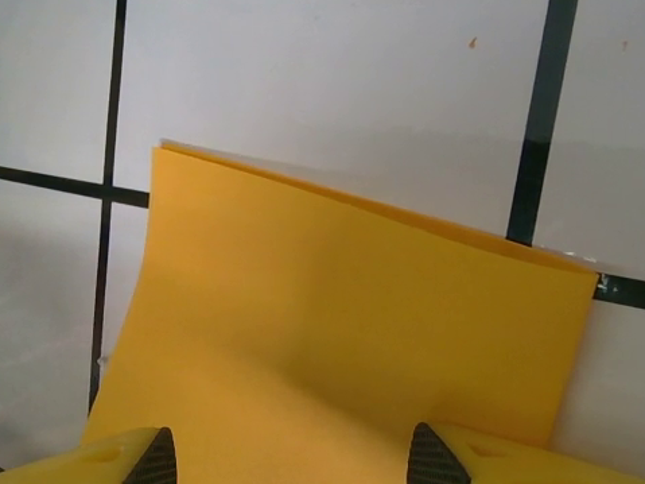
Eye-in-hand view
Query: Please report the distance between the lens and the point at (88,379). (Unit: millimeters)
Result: 141 mm
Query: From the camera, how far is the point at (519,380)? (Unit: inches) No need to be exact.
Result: 3 in
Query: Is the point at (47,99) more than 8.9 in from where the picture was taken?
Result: no
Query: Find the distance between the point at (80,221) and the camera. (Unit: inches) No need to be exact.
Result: 6 in
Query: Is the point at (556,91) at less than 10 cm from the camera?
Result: yes
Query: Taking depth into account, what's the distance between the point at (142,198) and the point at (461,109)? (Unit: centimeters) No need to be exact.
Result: 8 cm
